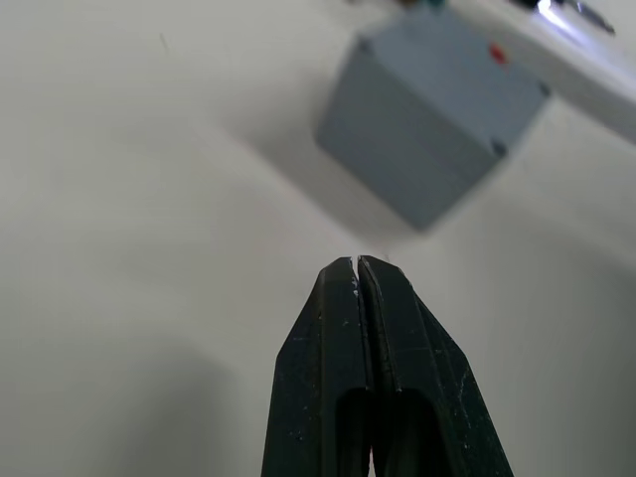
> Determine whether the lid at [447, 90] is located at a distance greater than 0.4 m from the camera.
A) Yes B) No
B
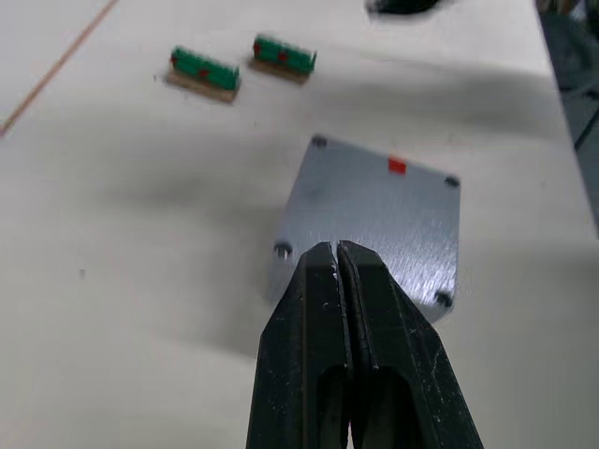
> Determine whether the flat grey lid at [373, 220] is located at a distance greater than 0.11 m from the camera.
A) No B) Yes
B
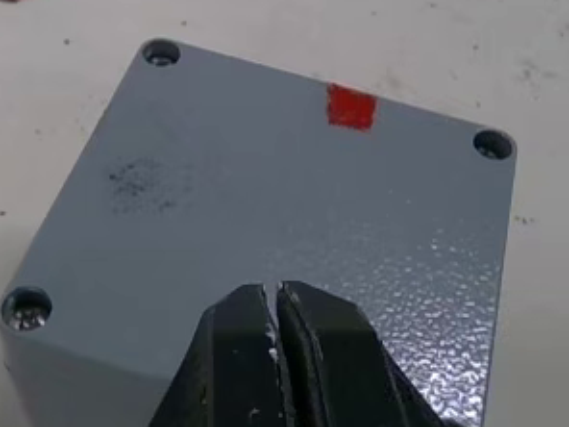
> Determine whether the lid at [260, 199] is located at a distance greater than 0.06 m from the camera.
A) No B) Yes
B
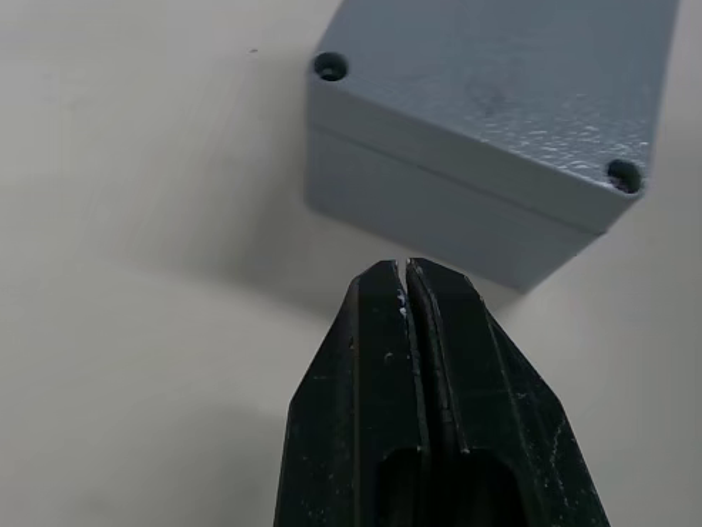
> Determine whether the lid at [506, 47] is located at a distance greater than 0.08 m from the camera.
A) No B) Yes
B
